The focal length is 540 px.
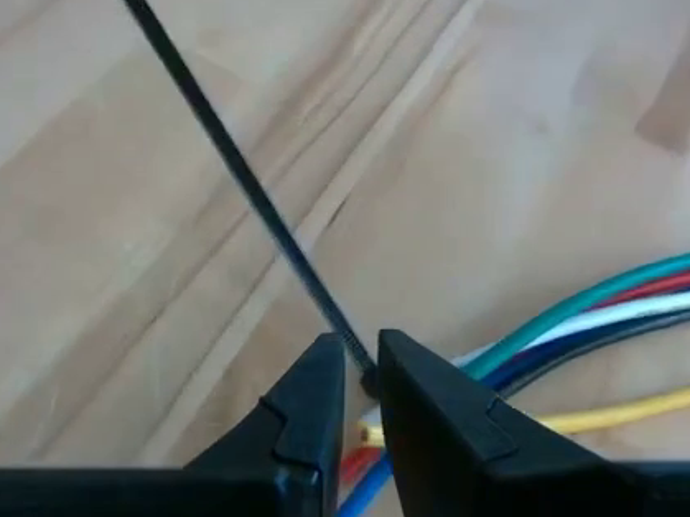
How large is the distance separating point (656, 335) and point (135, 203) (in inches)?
6.03

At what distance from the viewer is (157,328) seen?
137 millimetres

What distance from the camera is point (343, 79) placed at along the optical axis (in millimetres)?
186

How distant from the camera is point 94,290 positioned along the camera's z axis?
13.8cm

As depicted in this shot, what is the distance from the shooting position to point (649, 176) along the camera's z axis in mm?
180

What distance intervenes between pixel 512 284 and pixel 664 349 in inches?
1.76

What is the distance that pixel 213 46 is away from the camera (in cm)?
18.7

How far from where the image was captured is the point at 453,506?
0.065 metres

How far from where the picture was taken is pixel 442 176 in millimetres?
170

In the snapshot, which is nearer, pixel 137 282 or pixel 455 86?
pixel 137 282

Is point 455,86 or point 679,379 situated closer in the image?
point 679,379

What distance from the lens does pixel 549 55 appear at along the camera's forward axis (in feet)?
0.666

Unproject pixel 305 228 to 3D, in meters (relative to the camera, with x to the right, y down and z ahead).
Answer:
(-0.012, -0.009, 0.156)

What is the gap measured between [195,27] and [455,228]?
0.385ft

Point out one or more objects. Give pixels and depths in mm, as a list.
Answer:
- ziptie (242,175): 162 mm

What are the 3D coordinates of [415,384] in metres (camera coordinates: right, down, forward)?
(0.010, 0.019, 0.079)

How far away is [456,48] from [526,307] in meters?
0.103
